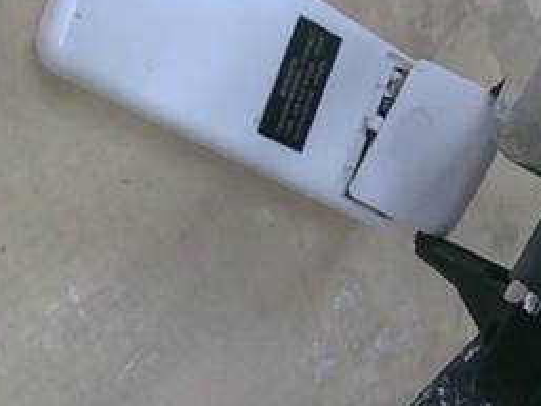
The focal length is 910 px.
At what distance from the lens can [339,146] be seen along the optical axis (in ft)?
0.927

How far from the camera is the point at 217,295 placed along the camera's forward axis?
11.22 inches

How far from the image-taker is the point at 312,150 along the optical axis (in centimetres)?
27.8

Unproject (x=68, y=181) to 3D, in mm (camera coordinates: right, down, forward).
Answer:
(-57, -6, 257)

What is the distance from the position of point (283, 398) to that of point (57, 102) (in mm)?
123

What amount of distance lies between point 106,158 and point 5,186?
1.18 inches

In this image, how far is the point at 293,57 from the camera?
0.887 feet

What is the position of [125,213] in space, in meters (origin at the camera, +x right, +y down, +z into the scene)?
(-0.043, 0.003, 0.267)

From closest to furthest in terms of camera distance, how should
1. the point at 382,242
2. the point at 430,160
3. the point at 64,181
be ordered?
the point at 64,181 < the point at 430,160 < the point at 382,242

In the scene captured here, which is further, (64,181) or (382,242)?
(382,242)

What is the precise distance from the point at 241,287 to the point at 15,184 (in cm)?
7.9

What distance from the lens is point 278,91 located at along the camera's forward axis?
269 millimetres

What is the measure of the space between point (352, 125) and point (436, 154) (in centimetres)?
2.8

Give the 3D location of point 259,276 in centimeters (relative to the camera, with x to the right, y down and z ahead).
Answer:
(-0.3, 2.4, 29.3)

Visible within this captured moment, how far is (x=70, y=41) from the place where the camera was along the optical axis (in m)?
0.240

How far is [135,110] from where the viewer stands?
0.254 metres

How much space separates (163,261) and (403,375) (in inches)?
4.26

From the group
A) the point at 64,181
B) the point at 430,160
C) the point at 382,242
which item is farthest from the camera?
the point at 382,242

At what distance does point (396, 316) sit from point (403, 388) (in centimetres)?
2.8

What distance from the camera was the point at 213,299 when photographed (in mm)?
285

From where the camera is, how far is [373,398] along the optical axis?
323mm

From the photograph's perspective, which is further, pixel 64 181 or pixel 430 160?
pixel 430 160

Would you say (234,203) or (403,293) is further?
(403,293)
